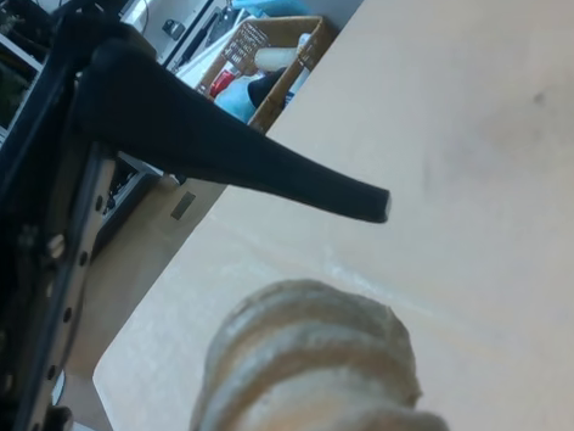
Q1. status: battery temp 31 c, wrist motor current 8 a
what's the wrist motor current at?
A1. the wrist motor current is 8 a.

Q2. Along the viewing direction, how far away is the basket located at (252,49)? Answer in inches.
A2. roughly 58 in

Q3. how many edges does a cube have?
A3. a cube has 12 edges.

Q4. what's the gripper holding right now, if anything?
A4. it doesn't look like it's holding anything, though a ridged beige thing is close by at the bottom of the view.

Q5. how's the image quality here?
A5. it's a bit soft and blurry, but bright enough to make out the main things.

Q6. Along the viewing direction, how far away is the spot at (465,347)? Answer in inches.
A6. roughly 17 in

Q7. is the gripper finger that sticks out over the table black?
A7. yes, it's black

